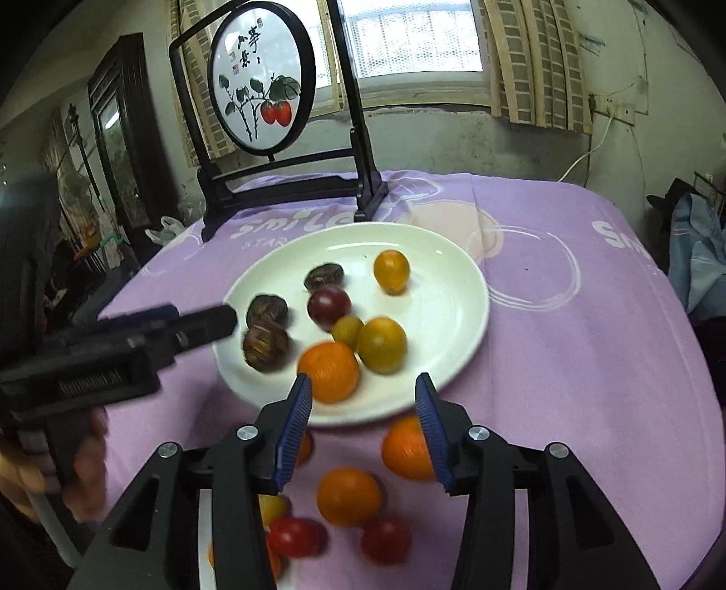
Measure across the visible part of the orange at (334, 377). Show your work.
Physical size ~ 4.2 cm
Endpoints: (315, 345), (347, 398)
Size in pixels = sqrt((347 - 315)**2 + (398 - 345)**2) = 62 px
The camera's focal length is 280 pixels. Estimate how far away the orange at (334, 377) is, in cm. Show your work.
Distance = focal length * physical size / size in pixels = 280 * 4.2 / 62 = 19.0 cm
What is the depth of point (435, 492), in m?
0.143
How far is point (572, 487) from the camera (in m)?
0.048
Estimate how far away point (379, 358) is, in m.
0.195
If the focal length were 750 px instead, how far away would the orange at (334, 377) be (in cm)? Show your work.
Distance = focal length * physical size / size in pixels = 750 * 4.2 / 62 = 50.8 cm
